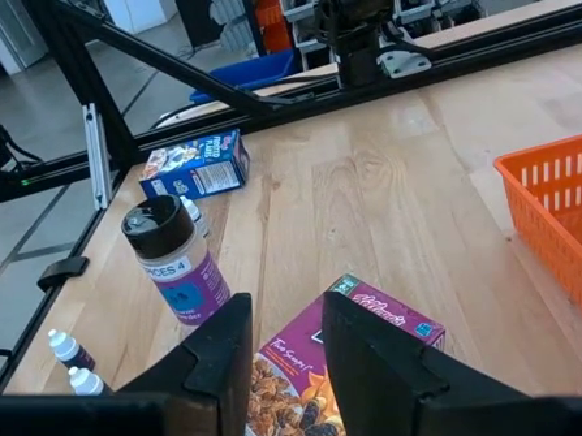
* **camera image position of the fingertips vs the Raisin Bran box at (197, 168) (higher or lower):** Lower.
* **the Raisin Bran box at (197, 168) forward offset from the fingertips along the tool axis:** 15.0 inches.
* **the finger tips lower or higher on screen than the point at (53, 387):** Higher.
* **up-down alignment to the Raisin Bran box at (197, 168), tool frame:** Down 1.6 inches.
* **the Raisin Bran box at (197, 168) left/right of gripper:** Left.
